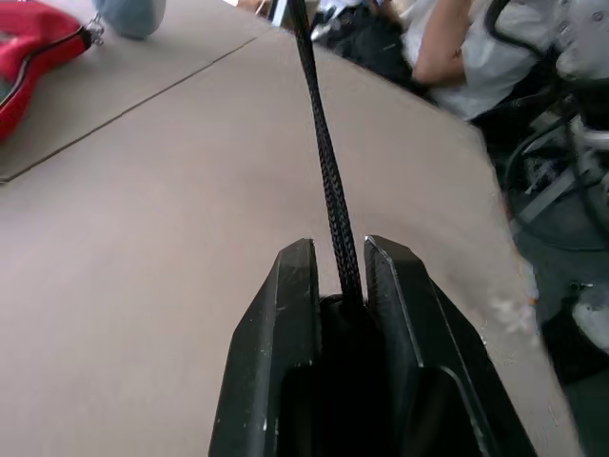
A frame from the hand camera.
Operator: From where the camera stands, is the spot at column 59, row 231 or the spot at column 471, row 288 closer?
Robot: The spot at column 59, row 231 is nearer the lens.
Operator: Next: the spot at column 182, row 106 or the spot at column 121, row 416, which is closer to the camera?
Robot: I'd say the spot at column 121, row 416.
Operator: What's the 3D distance the spot at column 59, row 231 to the spot at column 121, row 416?
Robot: Looks like 10.8cm.
Operator: ok so the spot at column 8, row 340 and the spot at column 76, row 140, which one is further away from the camera in this shot
Robot: It would be the spot at column 76, row 140.
Operator: The spot at column 462, row 280 is how far from the spot at column 471, row 288?
Robot: approx 1.0cm
